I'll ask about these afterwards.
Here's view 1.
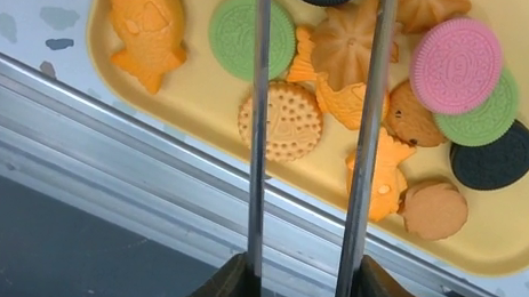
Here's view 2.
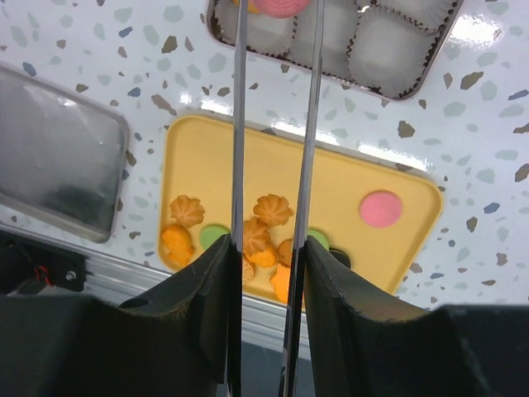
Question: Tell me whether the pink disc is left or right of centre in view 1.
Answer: right

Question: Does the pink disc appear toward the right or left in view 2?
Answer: right

